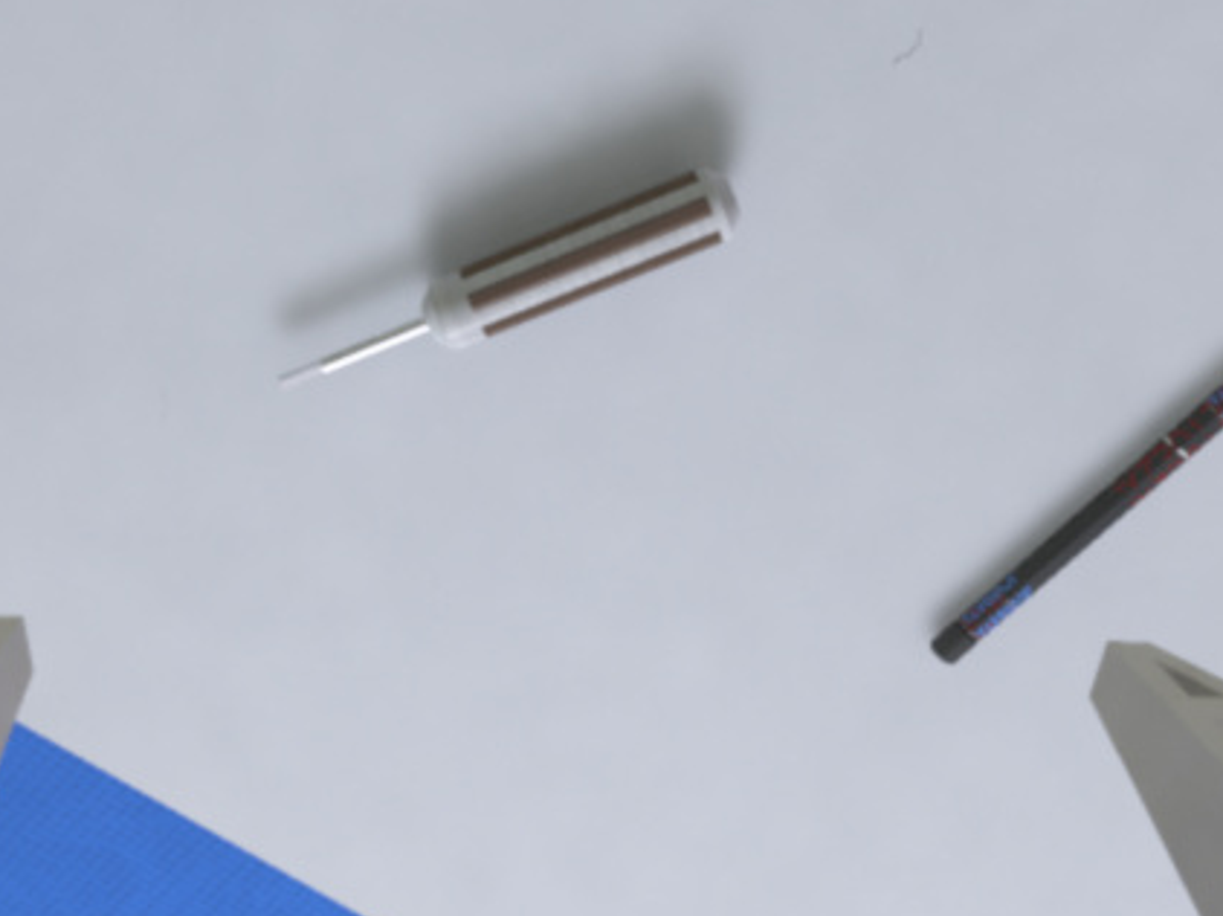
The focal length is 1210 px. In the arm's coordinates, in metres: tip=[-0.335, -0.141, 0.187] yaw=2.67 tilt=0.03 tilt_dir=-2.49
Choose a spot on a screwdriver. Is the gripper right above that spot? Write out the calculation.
Screwdriver: pixel (560, 268)
Going straight down, the gripper lands at: (510, 223)
Error right in the picture ≈ 0.010 m
Error up in the picture ≈ -0.004 m
Picture right, in the arm's axes = (cos(yaw), sin(yaw)) = (cos(2.67), sin(2.67)) = (-0.891, 0.454)
Picture up, in the arm's axes = (-sin(yaw), cos(yaw)) = (-0.454, -0.891)
Move = error right * picture right + error up * picture up = 0.010 * (-0.891, 0.454) + (-0.004) * (-0.454, -0.891) = (-0.007, 0.008) m
Target = tip + move = (-0.335, -0.141) + (-0.007, 0.008) = (-0.342, -0.133) m
Length of the move = sqrt((-0.007)^2 + 0.008^2) = 0.011 m
Lined up (within 0.02 m)? 0.011 < 0.02, so yes
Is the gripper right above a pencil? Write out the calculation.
Pencil: pixel (1096, 517)
Going straight down, the gripper lands at: (510, 223)
Error right in the picture ≈ 0.130 m
Error up in the picture ≈ -0.064 m
Picture right, in the arm's axes = (cos(yaw), sin(yaw)) = (cos(2.67), sin(2.67)) = (-0.891, 0.454)
Picture up, in the arm's axes = (-sin(yaw), cos(yaw)) = (-0.454, -0.891)
Move = error right * picture right + error up * picture up = 0.130 * (-0.891, 0.454) + (-0.064) * (-0.454, -0.891) = (-0.087, 0.116) m
Target = tip + move = (-0.335, -0.141) + (-0.087, 0.116) = (-0.422, -0.025) m
Length of the move = sqrt((-0.087)^2 + 0.116^2) = 0.145 m
Lined up (within 0.02 m)? 0.145 >= 0.02, so no
